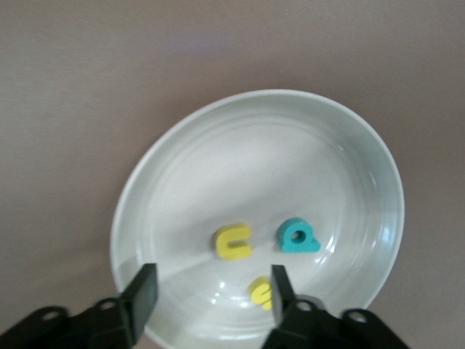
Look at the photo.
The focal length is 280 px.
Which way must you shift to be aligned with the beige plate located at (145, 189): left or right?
left

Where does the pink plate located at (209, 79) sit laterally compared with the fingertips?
I can't answer that: there isn't a pink plate in the photo.

